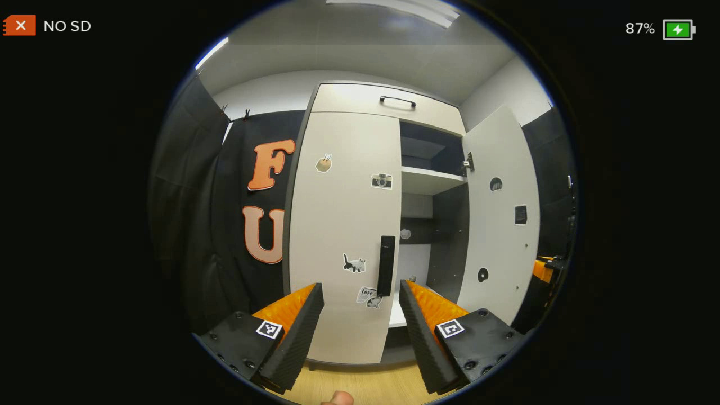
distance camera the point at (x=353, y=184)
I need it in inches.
15.9
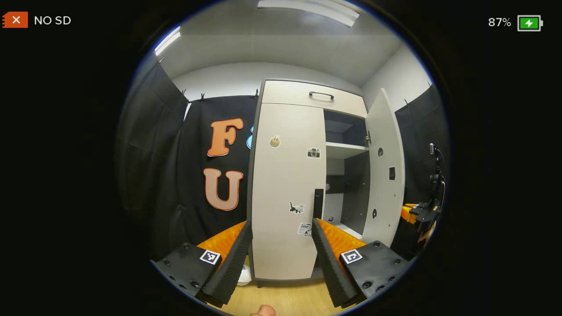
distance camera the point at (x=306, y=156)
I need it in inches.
18.7
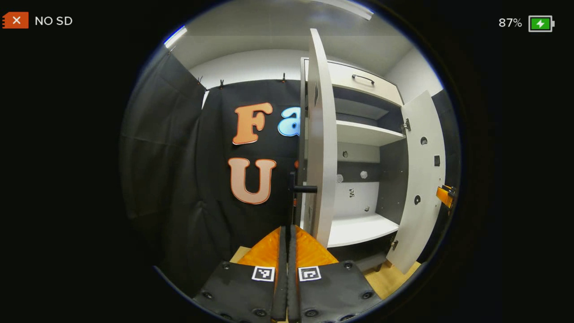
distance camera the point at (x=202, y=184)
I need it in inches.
45.2
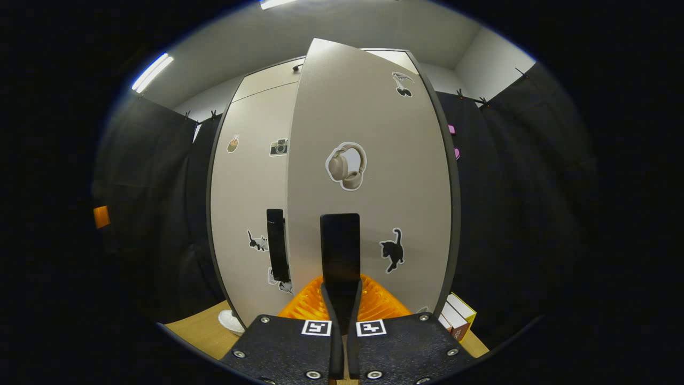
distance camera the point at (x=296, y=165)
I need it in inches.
7.3
